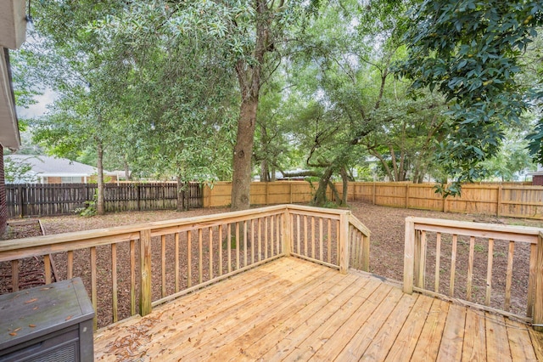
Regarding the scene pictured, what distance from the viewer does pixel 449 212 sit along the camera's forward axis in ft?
33.8

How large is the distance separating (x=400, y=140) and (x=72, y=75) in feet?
46.5

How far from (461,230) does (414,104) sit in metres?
6.81

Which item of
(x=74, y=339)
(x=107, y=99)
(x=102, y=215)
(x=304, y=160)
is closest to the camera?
(x=74, y=339)

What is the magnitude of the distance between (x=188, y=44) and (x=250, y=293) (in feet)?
13.0

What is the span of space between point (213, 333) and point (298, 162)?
639 inches

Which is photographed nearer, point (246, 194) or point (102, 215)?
point (246, 194)

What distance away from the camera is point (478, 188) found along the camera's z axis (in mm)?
9789

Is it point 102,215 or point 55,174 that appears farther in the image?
point 55,174

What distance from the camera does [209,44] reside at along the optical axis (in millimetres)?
3439

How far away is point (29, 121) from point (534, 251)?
12.2 m

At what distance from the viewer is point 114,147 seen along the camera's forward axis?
605 centimetres

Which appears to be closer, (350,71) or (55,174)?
(350,71)

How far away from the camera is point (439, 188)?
9.15 feet

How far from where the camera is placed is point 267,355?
69.6 inches

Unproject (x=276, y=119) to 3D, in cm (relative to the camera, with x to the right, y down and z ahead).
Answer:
(23, -303, 1144)

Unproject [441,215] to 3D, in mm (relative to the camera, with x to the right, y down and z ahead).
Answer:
(7053, 1425, 9625)

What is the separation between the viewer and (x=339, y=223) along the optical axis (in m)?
3.29

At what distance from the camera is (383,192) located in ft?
41.8

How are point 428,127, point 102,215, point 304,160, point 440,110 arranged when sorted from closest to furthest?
point 440,110 → point 102,215 → point 428,127 → point 304,160

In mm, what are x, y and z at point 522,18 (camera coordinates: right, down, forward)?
(2162, -1401, 2002)

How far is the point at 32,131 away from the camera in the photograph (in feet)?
26.4

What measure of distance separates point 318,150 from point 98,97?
30.6ft
